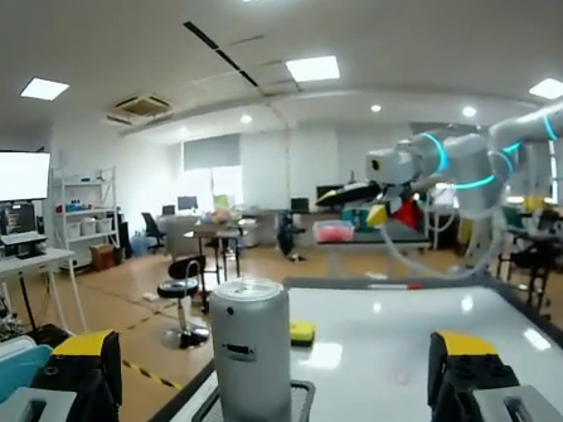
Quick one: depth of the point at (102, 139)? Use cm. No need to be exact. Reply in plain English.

The point at (102, 139) lies at roughly 409 centimetres from the camera.

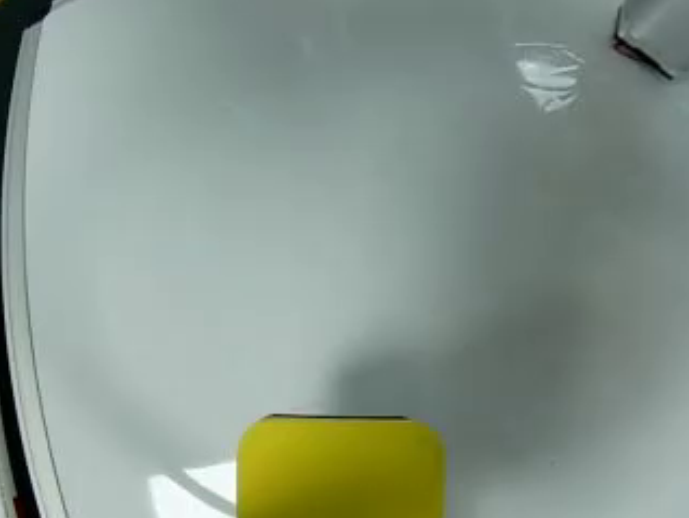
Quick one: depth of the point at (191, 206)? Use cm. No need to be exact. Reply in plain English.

The point at (191, 206) lies at roughly 20 centimetres from the camera.

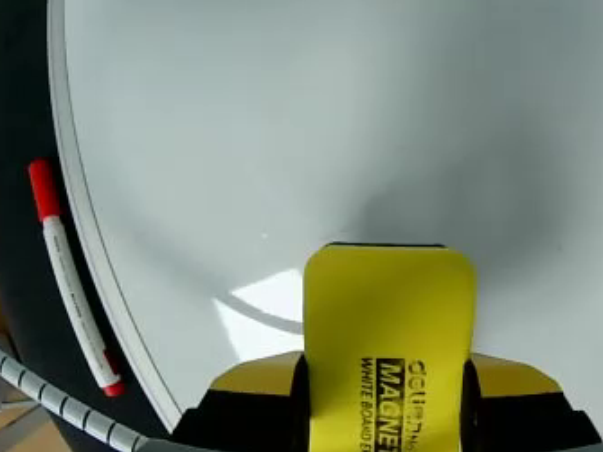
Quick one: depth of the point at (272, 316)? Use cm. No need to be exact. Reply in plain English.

The point at (272, 316) lies at roughly 18 centimetres from the camera.

